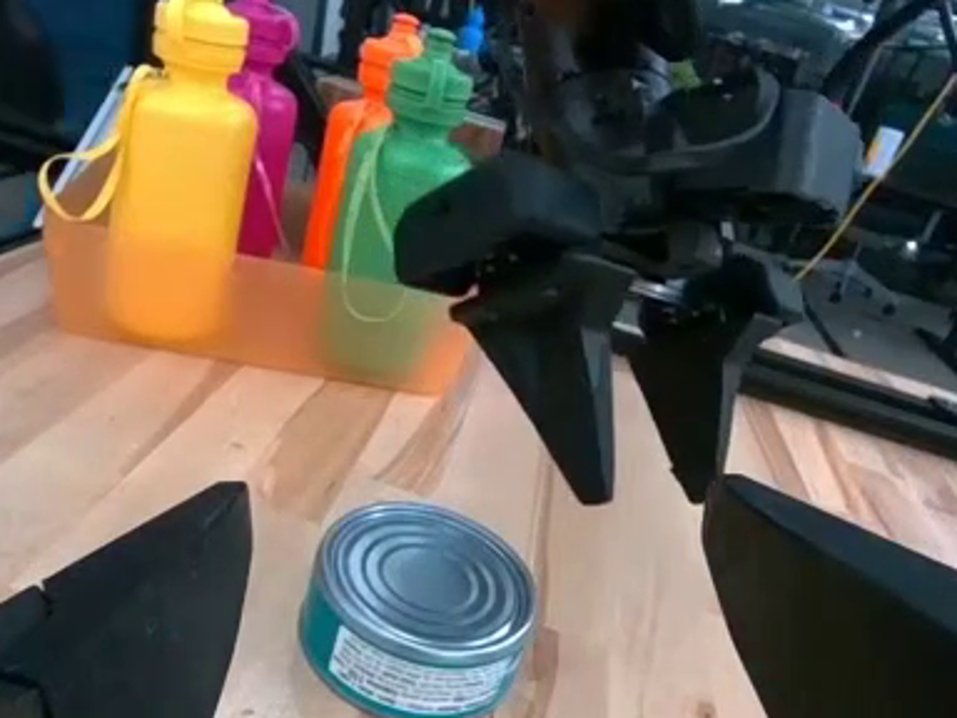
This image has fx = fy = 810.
How far away along the pointing direction is the can from the gripper fingertips? Use a full sentence.
Answer:
Looking down the gripper's axis, the fingertips are behind the can by 14.1 centimetres.
sideways offset the can vs gripper
Use a full sentence.
Answer:
Seen from the wrist camera, the can is offset from the fingertips by 1.0 centimetres to the left.
Vertical offset of the can w.r.t. gripper axis, gripper frame. Use a full sentence.
Answer:
In the wrist camera image, the vertical offset of the can from the gripper's pointing line is 11.9 centimetres down.
